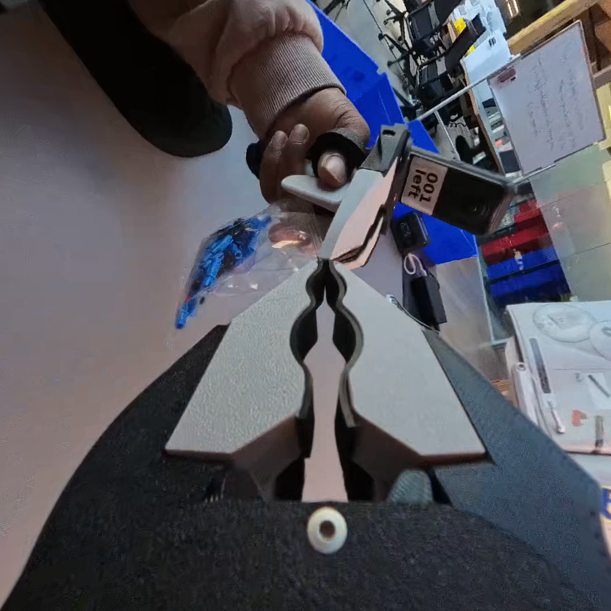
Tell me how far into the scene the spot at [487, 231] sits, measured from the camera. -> From where the picture was taken, the spot at [487, 231] is about 24 cm away.
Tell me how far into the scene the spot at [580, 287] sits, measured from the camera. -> From where the picture was taken, the spot at [580, 287] is about 364 cm away.
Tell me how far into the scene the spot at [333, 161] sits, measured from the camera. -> From where the picture was taken, the spot at [333, 161] is about 19 cm away.
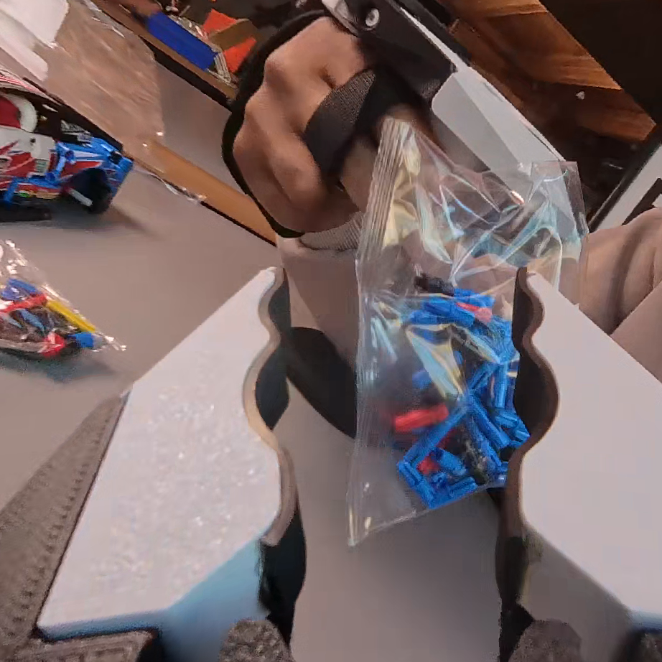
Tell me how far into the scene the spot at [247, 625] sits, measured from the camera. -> From where the picture was taken, the spot at [247, 625] is about 6 cm away.
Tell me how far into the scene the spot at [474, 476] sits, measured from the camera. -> From where the picture was taken, the spot at [474, 476] is about 14 cm away.
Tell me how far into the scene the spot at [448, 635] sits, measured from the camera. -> From where the picture was taken, the spot at [448, 635] is about 26 cm away.
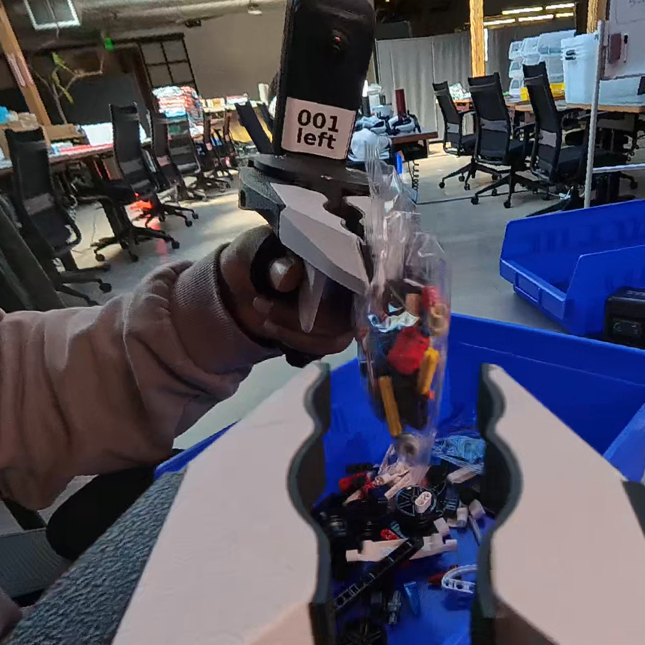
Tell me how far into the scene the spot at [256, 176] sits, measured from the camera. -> From where the picture was taken, the spot at [256, 176] is about 29 cm away.
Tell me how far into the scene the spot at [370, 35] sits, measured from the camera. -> From where the picture was taken, the spot at [370, 35] is about 30 cm away.
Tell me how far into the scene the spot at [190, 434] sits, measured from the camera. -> From where the picture was taken, the spot at [190, 434] is about 56 cm away.
